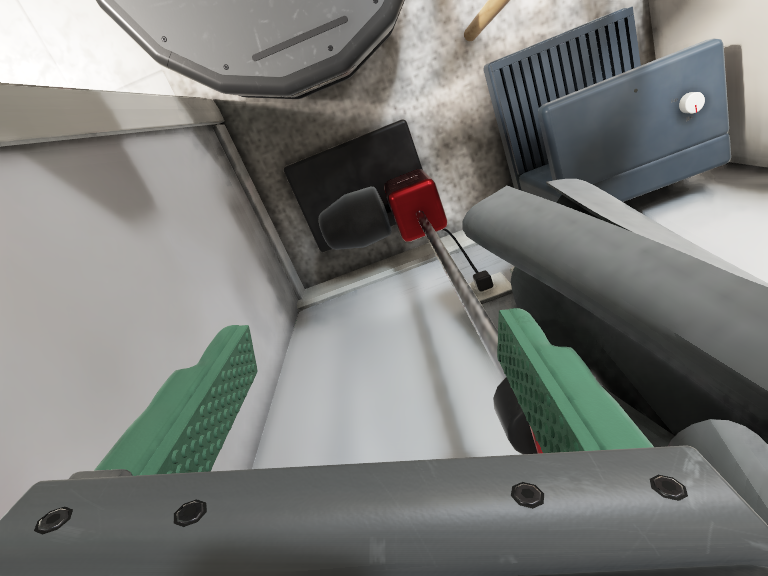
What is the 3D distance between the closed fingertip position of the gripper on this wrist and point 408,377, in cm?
50.0

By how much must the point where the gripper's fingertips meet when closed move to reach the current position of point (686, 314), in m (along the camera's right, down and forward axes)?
(0.195, -0.003, 0.119)

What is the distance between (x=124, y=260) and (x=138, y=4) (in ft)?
1.504

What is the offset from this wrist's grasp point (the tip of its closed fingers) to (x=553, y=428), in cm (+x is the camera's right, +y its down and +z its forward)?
(4.5, 1.5, -5.3)

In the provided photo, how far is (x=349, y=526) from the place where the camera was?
2.47 inches

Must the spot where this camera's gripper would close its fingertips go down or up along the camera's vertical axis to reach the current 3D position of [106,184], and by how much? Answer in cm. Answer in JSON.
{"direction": "up", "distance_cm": 13.8}

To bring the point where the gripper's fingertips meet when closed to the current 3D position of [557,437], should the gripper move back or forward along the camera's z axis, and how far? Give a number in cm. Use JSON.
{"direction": "back", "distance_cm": 5.8}

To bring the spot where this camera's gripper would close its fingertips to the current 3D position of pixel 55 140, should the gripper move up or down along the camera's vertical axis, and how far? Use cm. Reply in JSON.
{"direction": "up", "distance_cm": 16.9}

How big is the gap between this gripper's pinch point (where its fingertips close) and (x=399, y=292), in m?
0.774

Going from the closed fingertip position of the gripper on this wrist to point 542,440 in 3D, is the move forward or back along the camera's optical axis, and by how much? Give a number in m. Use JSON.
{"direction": "back", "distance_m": 0.047}

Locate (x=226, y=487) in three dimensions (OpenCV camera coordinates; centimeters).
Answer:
(-2.5, 3.2, 7.1)

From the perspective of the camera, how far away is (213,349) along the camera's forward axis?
142 mm

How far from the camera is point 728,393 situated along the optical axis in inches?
9.91

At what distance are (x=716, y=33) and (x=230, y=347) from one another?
3.417 feet

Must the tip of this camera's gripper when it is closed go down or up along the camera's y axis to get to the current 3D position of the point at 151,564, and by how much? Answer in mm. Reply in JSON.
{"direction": "down", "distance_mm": 17}

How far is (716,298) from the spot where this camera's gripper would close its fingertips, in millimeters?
237

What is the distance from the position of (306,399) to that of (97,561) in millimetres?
656

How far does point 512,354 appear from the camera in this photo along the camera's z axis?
14.3 centimetres

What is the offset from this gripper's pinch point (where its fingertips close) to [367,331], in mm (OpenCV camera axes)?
(-28, 62, 666)

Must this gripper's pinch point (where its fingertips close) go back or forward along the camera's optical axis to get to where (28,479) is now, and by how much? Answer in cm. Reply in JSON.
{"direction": "forward", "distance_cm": 14.2}
